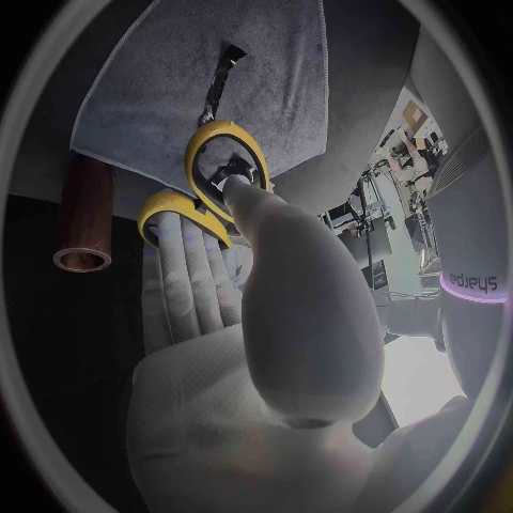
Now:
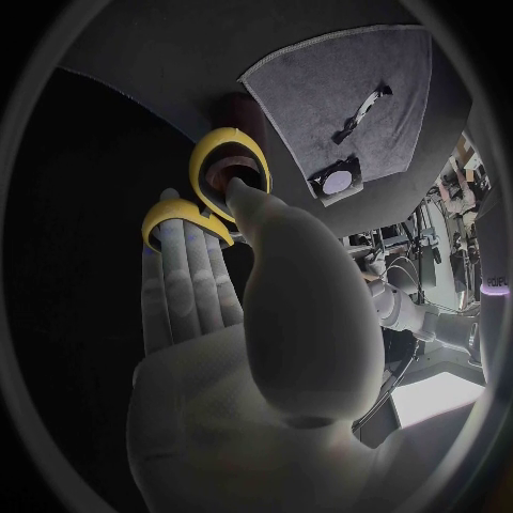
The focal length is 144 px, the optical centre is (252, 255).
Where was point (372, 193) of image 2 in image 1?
[290, 186]
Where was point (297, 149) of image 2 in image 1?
[161, 174]
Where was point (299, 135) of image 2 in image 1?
[153, 161]
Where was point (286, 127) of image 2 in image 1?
[135, 161]
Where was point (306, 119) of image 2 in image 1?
[148, 144]
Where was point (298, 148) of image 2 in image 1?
[161, 173]
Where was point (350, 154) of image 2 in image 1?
[230, 155]
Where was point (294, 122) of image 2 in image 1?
[138, 153]
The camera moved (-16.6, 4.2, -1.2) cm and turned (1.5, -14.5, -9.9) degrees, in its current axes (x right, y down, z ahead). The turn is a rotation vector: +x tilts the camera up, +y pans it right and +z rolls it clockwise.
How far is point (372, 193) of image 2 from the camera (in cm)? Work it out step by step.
In image 1: (290, 186)
Lens distortion: too large to triangulate
Depth by eye ≈ 34.9 cm
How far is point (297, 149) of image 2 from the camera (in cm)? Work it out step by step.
In image 1: (161, 174)
Lens distortion: too large to triangulate
Depth by eye ≈ 24.4 cm
